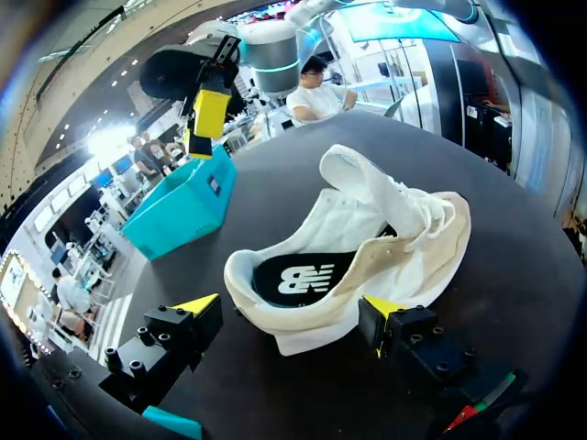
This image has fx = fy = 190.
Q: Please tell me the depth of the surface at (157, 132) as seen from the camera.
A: 5.039 m
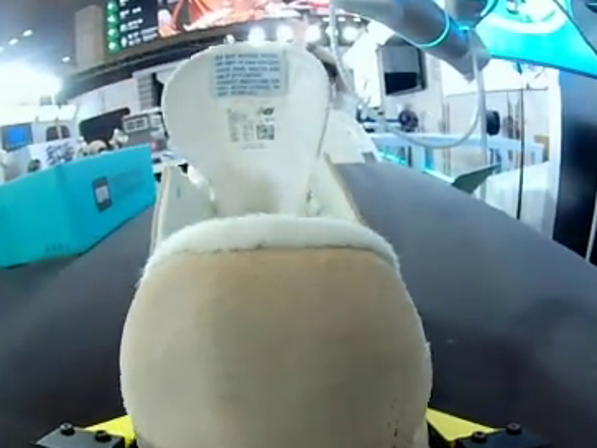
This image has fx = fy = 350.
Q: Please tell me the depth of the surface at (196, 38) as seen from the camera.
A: 5.768 m
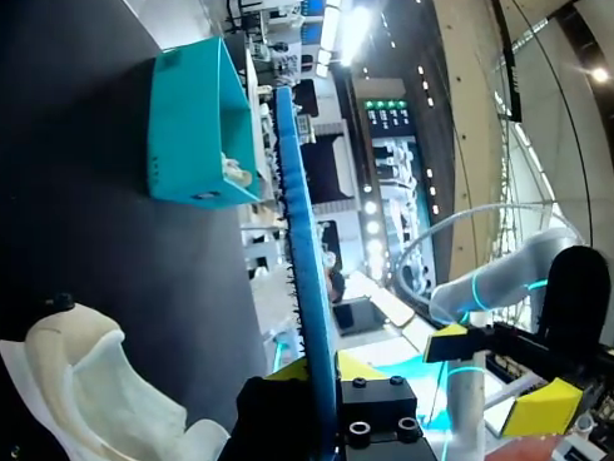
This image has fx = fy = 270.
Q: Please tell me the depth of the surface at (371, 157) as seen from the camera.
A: 6.635 m
